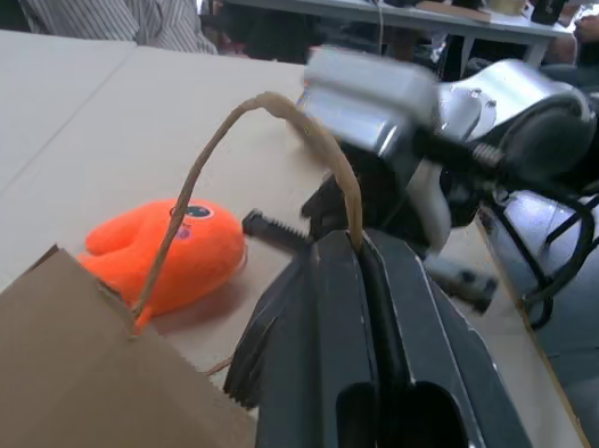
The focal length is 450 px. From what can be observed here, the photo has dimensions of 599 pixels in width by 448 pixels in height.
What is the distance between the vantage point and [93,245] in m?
0.30

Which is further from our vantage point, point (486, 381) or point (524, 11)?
point (524, 11)

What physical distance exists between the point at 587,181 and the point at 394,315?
0.30m

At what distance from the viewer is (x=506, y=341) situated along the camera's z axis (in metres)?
0.32

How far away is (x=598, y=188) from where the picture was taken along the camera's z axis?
0.981ft

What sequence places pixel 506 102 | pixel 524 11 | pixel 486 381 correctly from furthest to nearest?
pixel 524 11 → pixel 506 102 → pixel 486 381

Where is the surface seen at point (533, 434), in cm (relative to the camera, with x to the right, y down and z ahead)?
(13.8, 12.5, 26.5)

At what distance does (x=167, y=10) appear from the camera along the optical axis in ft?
3.17

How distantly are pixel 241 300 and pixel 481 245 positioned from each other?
0.22 m

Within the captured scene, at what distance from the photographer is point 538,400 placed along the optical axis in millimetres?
283

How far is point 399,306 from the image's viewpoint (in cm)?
6.7

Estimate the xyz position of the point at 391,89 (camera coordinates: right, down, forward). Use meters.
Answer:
(0.032, -0.047, 0.155)

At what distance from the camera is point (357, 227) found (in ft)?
0.30

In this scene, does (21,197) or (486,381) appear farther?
(21,197)

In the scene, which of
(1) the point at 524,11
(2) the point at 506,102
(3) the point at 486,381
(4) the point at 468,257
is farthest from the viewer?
(1) the point at 524,11

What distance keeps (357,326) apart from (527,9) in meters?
1.31

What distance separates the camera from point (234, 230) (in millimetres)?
293

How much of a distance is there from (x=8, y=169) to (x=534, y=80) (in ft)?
1.49

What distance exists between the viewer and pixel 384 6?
1034 mm

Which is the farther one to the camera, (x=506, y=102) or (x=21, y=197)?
(x=21, y=197)

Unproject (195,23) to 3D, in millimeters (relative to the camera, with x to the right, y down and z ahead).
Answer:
(-240, -465, 1018)

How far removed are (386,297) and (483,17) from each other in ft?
3.80

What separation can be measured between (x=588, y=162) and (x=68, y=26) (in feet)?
3.27
